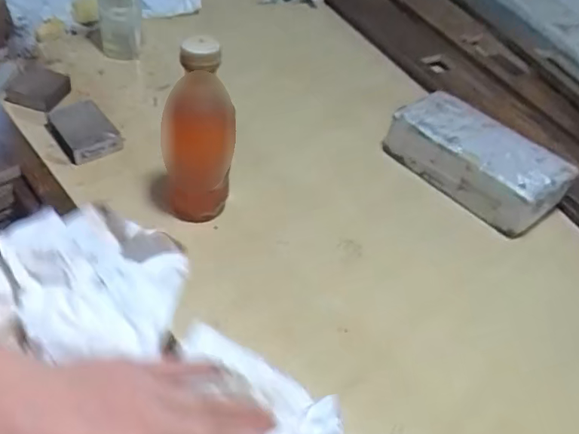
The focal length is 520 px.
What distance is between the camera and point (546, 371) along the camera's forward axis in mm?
533

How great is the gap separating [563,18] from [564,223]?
0.506m

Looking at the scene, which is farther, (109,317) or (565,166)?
(565,166)

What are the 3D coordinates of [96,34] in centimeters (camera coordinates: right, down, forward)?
(-33.4, -31.6, 87.3)

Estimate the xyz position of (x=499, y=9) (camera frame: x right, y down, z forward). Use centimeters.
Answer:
(38.8, -39.0, 106.1)

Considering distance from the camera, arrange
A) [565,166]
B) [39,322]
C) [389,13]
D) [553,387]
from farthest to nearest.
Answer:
[389,13] → [565,166] → [553,387] → [39,322]

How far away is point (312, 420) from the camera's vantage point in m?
0.293

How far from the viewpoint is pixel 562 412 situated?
0.507 m

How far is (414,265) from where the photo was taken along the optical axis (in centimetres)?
59.7

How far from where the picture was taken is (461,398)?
499 millimetres

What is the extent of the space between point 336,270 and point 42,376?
14.70 inches

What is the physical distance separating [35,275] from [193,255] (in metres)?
0.257

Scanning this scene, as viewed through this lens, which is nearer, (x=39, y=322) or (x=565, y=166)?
(x=39, y=322)

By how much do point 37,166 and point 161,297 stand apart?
0.619 feet

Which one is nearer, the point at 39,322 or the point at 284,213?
the point at 39,322

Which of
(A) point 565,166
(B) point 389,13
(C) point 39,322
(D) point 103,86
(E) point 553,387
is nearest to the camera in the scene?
(C) point 39,322

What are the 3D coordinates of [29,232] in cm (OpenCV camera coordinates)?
(-18.9, 1.1, 35.8)

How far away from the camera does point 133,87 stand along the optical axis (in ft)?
2.599

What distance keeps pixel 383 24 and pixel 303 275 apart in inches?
23.09

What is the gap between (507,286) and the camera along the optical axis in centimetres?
59.8

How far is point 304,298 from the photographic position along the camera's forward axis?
0.558 metres

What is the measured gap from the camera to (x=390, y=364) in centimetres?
51.9

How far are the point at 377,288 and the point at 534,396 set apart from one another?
0.170 m
